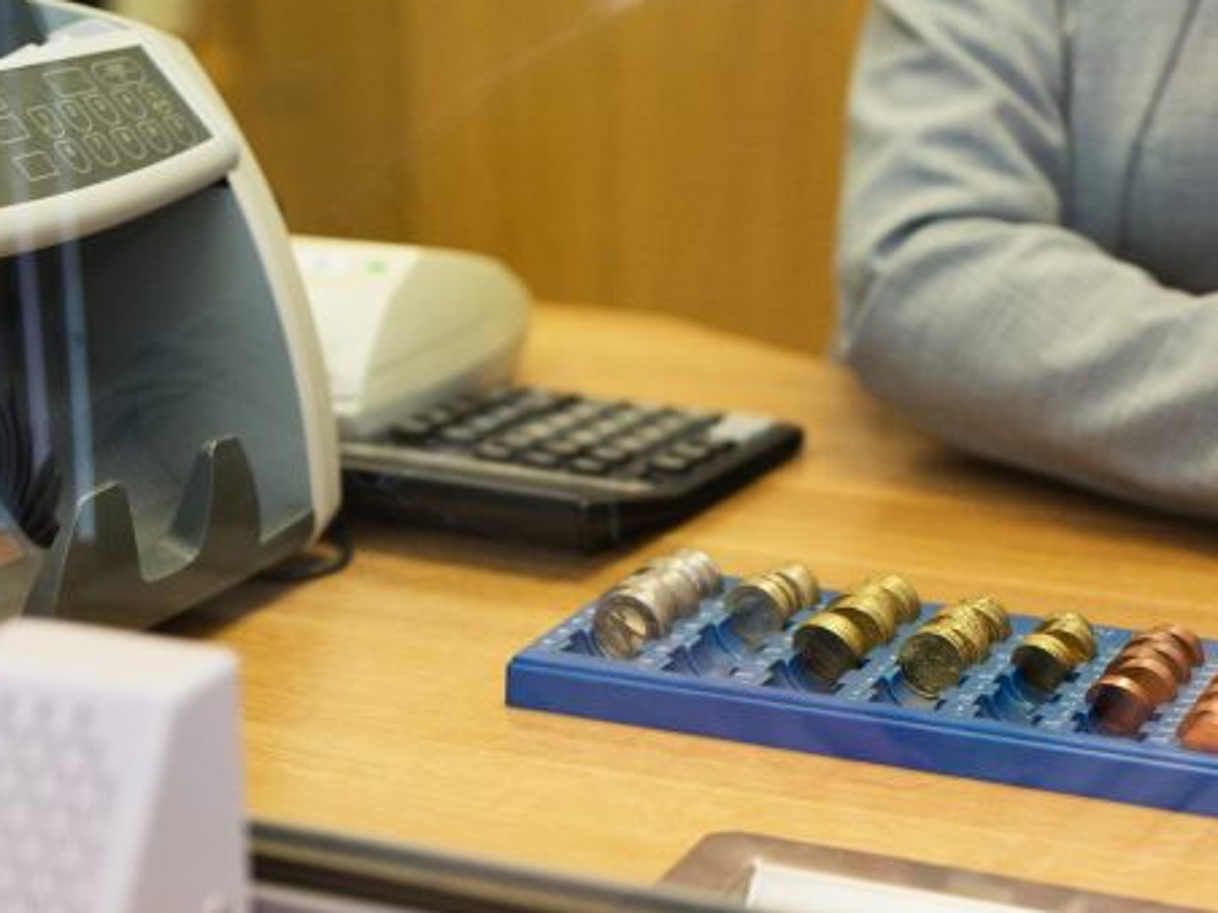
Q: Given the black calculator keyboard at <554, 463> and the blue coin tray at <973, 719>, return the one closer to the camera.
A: the blue coin tray
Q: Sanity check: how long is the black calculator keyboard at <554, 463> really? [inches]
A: around 7 inches
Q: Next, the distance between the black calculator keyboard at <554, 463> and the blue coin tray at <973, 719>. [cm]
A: around 32 centimeters
